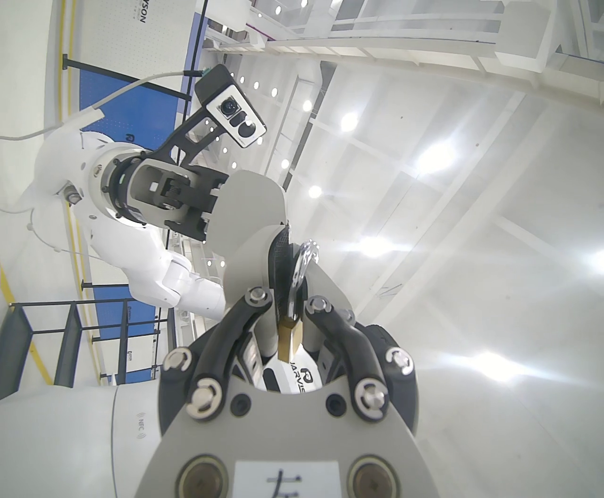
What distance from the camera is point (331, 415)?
0.062 m

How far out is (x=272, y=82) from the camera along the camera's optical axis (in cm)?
549.4

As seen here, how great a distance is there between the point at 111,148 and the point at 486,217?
9.517 ft

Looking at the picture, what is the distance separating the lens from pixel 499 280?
2.205 meters

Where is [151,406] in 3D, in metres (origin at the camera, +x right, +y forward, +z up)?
(-0.232, 0.349, -0.256)

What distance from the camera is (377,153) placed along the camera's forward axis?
3.317m

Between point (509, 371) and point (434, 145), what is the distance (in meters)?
2.417

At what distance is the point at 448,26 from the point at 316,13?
2.772m

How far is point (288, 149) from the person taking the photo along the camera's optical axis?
5177 millimetres

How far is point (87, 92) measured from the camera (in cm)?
152.2

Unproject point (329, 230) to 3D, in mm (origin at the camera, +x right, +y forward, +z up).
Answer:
(693, 4332, 354)

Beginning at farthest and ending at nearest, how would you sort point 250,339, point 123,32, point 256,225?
point 123,32 → point 256,225 → point 250,339

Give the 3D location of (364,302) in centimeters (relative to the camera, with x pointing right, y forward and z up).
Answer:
(107.7, 342.9, -81.9)

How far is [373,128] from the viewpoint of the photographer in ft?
11.302

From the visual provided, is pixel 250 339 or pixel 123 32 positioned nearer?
pixel 250 339

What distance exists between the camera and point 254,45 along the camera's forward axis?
16.543 ft

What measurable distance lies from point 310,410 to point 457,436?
12.297ft

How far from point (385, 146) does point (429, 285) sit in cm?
206.3

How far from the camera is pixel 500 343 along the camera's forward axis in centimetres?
211.6

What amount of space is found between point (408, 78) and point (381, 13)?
4.756 ft

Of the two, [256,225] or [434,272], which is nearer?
[256,225]

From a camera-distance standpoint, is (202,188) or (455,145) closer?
(202,188)

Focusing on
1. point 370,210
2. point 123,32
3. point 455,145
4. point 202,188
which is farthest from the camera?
point 370,210
